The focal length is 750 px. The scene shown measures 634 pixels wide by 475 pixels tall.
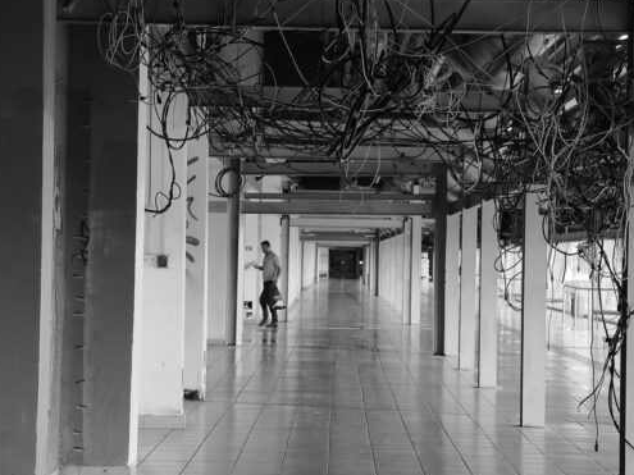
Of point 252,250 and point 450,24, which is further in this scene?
point 252,250

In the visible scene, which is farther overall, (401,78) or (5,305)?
(401,78)

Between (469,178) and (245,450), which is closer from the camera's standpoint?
(245,450)

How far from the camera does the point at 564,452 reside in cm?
538

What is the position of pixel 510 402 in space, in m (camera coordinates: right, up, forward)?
(1.87, -1.60, 7.23)

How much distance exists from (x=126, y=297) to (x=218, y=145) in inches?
181

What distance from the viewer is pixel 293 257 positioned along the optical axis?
21234 millimetres

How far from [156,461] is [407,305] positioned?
10810mm

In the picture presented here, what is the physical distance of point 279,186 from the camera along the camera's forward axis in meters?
17.3

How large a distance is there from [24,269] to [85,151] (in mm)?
1365

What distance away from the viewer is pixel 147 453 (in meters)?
5.20

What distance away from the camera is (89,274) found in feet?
14.5

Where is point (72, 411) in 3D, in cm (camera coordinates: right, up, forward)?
(-142, -101, 443)

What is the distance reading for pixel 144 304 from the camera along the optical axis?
5.98m

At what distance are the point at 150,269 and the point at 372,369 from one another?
4.13 meters

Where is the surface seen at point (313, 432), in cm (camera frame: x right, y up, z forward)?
(-3, -152, 586)

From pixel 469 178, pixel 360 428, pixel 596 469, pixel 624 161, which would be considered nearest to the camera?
pixel 624 161

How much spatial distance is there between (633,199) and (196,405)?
4.48 meters

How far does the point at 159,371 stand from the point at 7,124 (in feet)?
10.2

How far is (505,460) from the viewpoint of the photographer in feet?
16.9

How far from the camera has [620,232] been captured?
12.9 feet

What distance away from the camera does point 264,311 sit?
1413 centimetres

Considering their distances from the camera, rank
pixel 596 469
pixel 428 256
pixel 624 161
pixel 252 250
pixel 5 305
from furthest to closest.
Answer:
pixel 428 256 → pixel 252 250 → pixel 596 469 → pixel 624 161 → pixel 5 305
